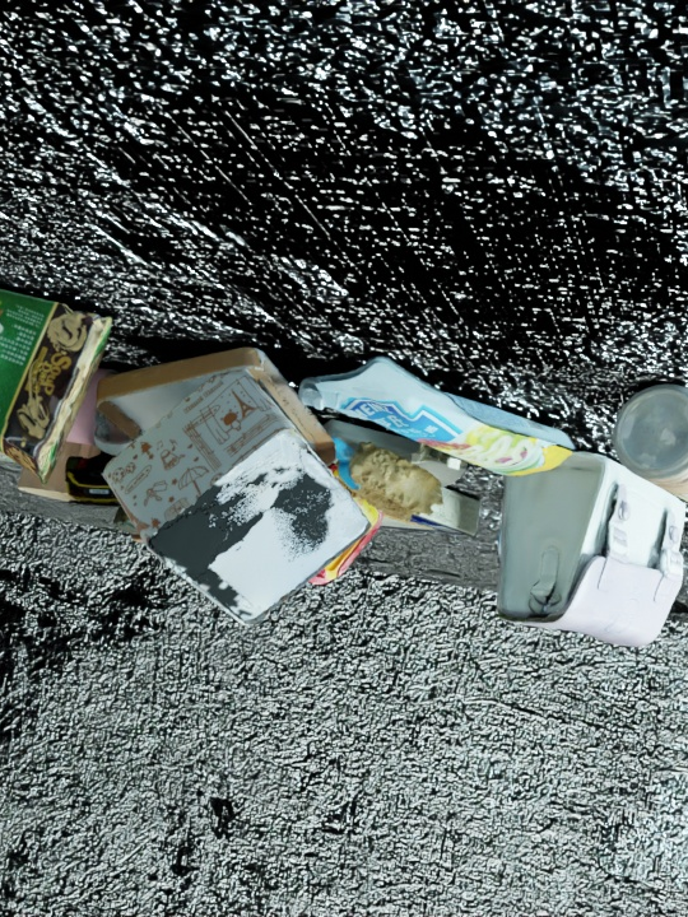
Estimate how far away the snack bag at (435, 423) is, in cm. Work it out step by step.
Edges: (313, 378), (558, 465)
Real size parallel to the image plane ≈ 18.5 cm
Size in the image = √((558 - 313)² + (465 - 378)²) = 260 px
Focal length ≈ 1170 px
Distance from the camera = focal length · real size / size in the image = 1170 · 18.5 / 260 = 83.2 cm
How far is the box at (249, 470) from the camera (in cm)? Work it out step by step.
Edges: (118, 374), (288, 596)
Real size parallel to the image plane ≈ 20.8 cm
Size in the image = √((288 - 118)² + (596 - 374)²) = 280 px
Distance from the camera = focal length · real size / size in the image = 1170 · 20.8 / 280 = 86.9 cm
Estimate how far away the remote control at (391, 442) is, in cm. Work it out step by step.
Edges: (328, 420), (461, 476)
Real size parallel to the image plane ≈ 12.8 cm
Size in the image = √((461 - 328)² + (476 - 420)²) = 144 px
Distance from the camera = focal length · real size / size in the image = 1170 · 12.8 / 144 = 104.0 cm
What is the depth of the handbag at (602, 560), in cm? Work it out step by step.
Edges: (591, 453), (591, 636)
Real size parallel to the image plane ≈ 15.6 cm
Size in the image = 636 - 453 = 183 px
Distance from the camera = focal length · real size / size in the image = 1170 · 15.6 / 183 = 99.7 cm
